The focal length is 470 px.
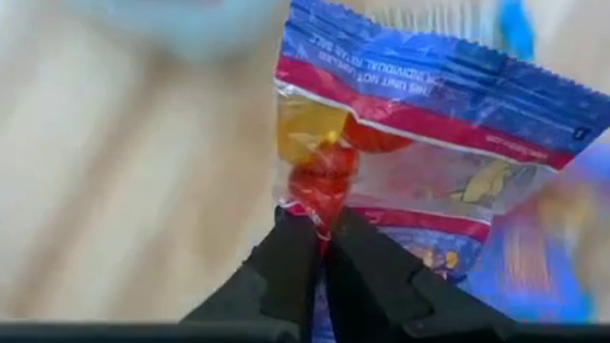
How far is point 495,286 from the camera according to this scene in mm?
222

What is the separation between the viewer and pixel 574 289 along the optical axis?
0.769ft

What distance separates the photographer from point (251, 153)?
9.21 inches

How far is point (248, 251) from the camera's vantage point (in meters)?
0.232

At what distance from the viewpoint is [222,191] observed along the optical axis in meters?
0.232

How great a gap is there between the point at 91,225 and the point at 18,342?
212 mm

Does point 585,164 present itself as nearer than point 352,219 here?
No

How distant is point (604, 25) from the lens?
0.799ft

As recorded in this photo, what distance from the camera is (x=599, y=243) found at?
238 millimetres

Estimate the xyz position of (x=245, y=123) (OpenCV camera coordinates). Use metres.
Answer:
(-0.030, -0.024, 0.235)

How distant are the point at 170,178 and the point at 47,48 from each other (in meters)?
0.094

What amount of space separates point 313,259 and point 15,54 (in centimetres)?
22.6

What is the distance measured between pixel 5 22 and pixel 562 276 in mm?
305

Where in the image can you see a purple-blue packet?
(432, 152)

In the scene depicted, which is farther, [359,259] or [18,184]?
[18,184]

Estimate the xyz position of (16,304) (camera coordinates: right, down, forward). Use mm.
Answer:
(-141, 65, 226)

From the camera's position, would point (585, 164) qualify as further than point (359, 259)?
Yes

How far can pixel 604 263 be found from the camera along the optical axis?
0.780ft
